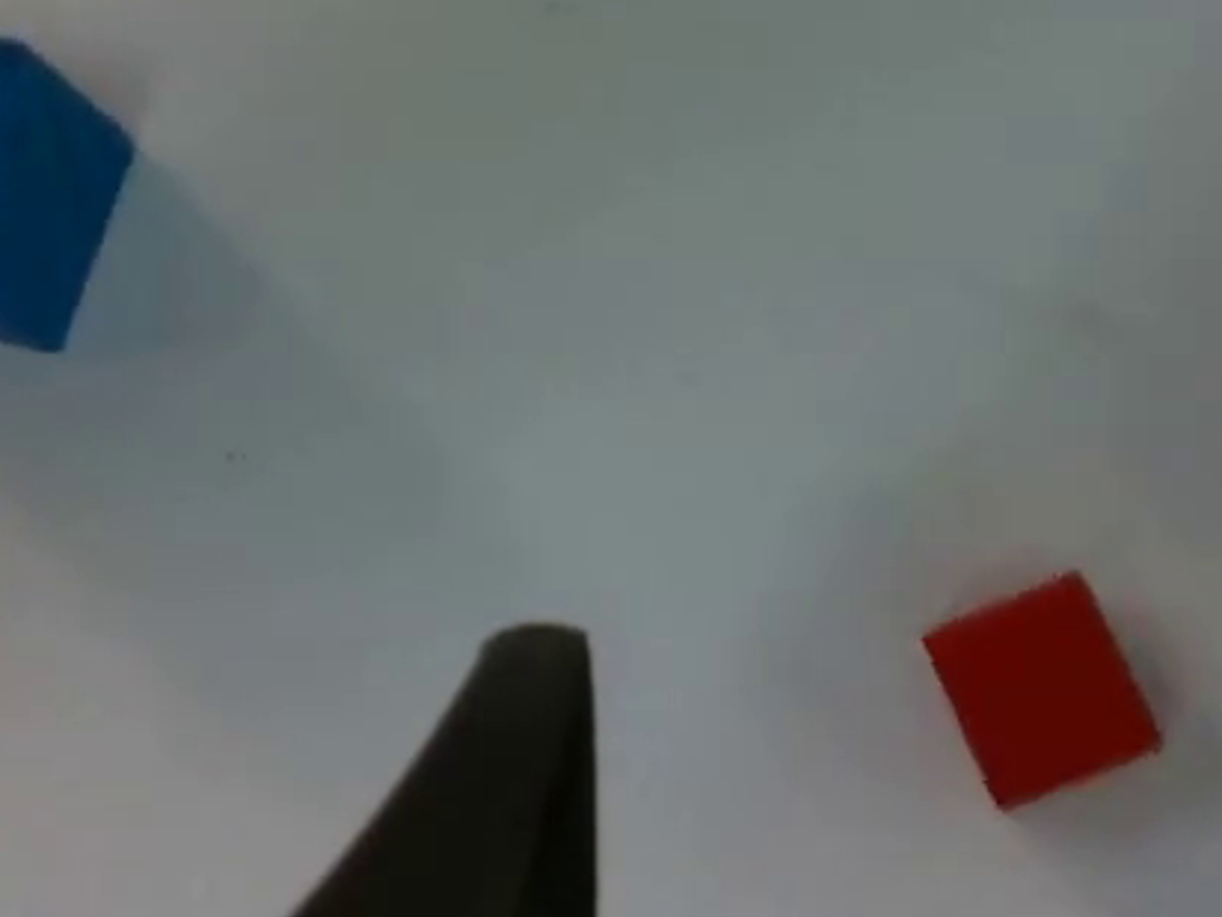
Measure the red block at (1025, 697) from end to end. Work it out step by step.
True size ≈ 2.8 cm
Endpoints: (963, 725), (1121, 656)
Apparent size = √((1121 - 963)² + (725 - 656)²) = 172 px
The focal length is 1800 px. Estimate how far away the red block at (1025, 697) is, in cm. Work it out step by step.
Distance from the camera = focal length · true size / apparent size = 1800 · 2.8 / 172 = 29.3 cm
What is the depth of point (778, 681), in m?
0.329
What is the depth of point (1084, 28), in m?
0.366
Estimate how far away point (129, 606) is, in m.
0.349
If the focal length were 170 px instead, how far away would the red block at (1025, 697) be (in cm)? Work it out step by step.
Distance from the camera = focal length · true size / apparent size = 170 · 2.8 / 172 = 2.8 cm
